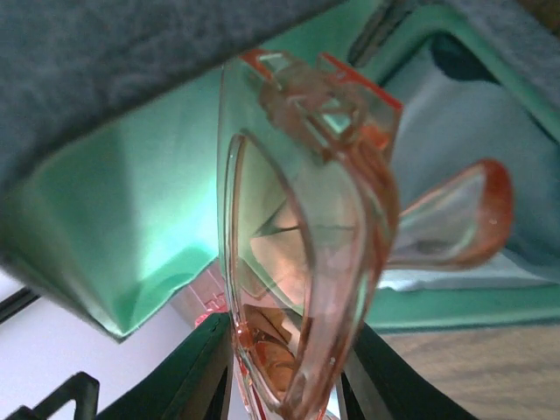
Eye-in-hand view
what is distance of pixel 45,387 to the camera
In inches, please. 26.1 in
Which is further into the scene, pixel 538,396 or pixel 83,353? Pixel 83,353
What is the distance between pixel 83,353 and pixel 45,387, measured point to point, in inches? 3.2 in
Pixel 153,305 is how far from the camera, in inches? 6.3 in
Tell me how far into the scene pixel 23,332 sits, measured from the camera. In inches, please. 27.7 in
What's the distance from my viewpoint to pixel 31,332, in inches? 27.8 in
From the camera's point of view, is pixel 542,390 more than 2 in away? Yes
